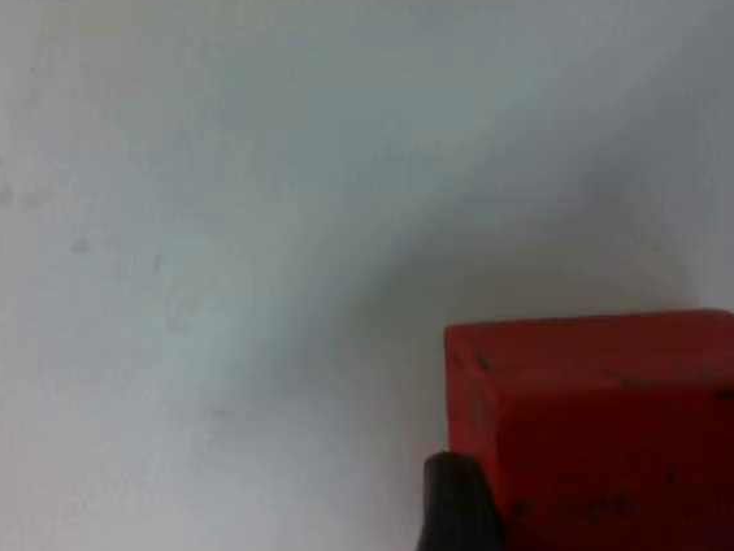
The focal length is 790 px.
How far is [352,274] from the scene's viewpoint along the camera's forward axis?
14.8 centimetres

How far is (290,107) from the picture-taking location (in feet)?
0.473

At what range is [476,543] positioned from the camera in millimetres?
87

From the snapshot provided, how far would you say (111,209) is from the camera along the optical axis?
0.475 feet

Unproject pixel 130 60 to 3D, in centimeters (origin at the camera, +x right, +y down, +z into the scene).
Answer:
(-4.2, -3.8, 14.2)

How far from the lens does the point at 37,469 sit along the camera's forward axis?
0.149 metres

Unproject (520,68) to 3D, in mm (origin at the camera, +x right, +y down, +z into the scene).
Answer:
(28, -37, 145)

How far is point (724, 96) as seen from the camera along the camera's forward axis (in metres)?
0.148

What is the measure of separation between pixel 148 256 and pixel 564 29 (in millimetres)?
86

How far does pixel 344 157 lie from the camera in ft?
0.478

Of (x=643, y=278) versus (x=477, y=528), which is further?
(x=643, y=278)

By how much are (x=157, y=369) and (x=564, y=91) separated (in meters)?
0.091

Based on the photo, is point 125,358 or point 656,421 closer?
point 656,421

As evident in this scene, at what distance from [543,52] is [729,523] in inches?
3.37

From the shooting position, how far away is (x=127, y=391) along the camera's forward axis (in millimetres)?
149

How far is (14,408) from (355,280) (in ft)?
0.224

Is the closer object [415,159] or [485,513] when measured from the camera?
[485,513]

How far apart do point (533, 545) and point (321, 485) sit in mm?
63

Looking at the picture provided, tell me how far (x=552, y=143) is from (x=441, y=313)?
0.122 feet

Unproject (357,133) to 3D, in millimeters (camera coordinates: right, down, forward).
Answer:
(-2, -26, 145)

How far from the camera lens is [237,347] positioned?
149mm
